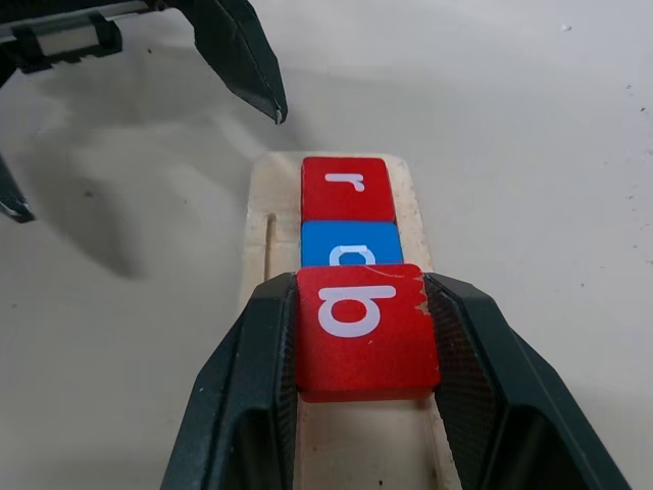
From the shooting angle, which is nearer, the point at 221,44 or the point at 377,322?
the point at 377,322

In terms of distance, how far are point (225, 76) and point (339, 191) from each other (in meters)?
0.057

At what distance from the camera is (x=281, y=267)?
126 millimetres

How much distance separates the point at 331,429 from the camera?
0.319 feet

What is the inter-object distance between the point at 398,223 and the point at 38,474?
12.1 cm

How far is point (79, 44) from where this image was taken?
0.447 ft

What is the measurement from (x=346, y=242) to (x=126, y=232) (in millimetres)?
75

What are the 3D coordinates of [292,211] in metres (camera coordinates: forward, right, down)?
(0.139, -0.010, -0.011)

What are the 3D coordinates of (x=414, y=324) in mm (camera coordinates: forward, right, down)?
(88, 20, 17)

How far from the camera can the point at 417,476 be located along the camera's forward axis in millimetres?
92

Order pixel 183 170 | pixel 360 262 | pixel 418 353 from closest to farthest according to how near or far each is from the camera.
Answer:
pixel 418 353 → pixel 360 262 → pixel 183 170

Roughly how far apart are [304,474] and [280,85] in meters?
0.111

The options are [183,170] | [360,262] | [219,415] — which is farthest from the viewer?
[183,170]

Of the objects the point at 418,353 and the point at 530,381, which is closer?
the point at 530,381

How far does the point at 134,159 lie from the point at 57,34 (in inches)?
1.82

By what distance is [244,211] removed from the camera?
14.4 cm

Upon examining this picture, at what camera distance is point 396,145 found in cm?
16.7

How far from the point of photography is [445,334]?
3.21 inches

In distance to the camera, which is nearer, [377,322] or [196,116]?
[377,322]

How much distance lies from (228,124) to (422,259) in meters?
0.100

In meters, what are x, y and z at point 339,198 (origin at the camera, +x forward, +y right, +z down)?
(0.138, 0.006, -0.016)

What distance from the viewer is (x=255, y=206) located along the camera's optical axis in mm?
141

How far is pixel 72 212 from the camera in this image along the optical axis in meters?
0.140
